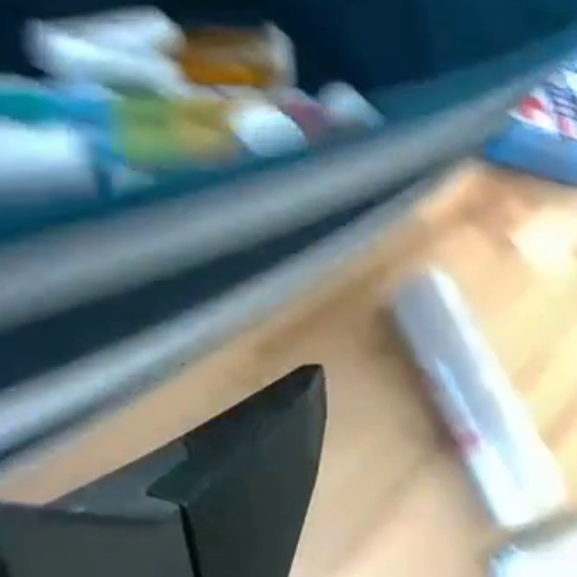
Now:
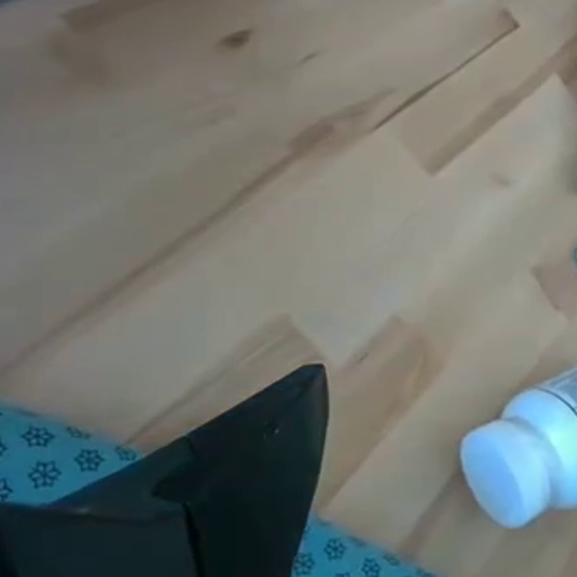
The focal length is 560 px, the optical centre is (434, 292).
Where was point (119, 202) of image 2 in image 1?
hidden
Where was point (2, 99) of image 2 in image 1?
hidden
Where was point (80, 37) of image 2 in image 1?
[257, 362]
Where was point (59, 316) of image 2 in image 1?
out of view
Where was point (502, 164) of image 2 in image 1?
out of view
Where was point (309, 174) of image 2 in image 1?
[443, 465]
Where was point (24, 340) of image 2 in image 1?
out of view
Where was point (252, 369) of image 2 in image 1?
out of view
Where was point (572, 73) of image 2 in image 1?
out of view
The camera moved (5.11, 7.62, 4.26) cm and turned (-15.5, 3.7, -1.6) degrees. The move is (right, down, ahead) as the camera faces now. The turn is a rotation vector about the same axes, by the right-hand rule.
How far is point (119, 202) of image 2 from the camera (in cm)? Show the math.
Match in image 1: hidden, so can't triangulate
Depth by eye ≈ 26.3 cm
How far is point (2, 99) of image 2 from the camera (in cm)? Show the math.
Match in image 1: hidden, so can't triangulate
Depth by eye ≈ 24.9 cm
